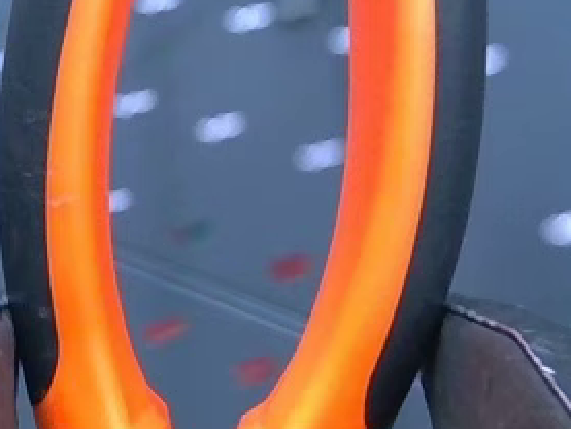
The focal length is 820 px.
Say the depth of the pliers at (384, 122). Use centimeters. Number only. 9.0
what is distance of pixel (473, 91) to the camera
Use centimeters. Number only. 9.0
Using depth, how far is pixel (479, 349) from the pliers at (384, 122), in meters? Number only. 0.026
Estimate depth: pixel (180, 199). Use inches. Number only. 7.5
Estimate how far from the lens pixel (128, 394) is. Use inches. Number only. 3.5
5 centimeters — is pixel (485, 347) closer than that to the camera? no
